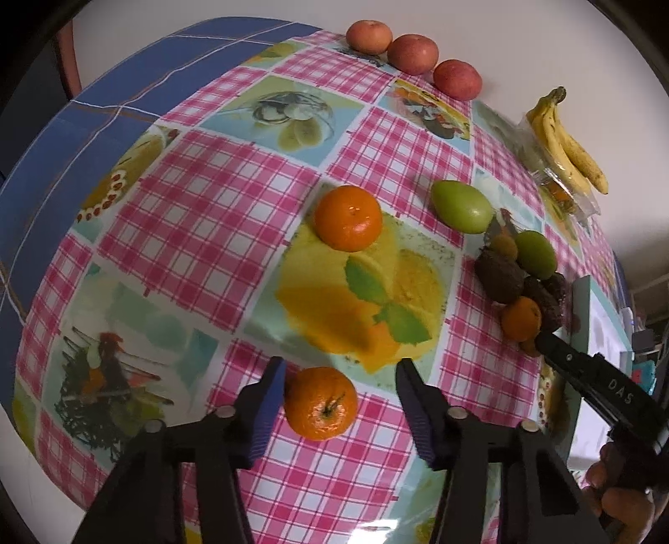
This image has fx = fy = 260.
What is the distance between the camera and the point at (180, 227)? Answer in a sentence.
Answer: The camera is separated from the point at (180, 227) by 5.3 inches.
Using depth, how far is the small orange at (320, 402) from the lone green fruit at (460, 205)? Answer in a sentence.
Answer: Between the small orange at (320, 402) and the lone green fruit at (460, 205), the distance is 6.2 inches.
Based on this photo, what's the distance between the point at (180, 227) and the point at (219, 496)? Answer in a sentence.
Answer: Taking depth into account, the point at (180, 227) and the point at (219, 496) are 5.8 inches apart.
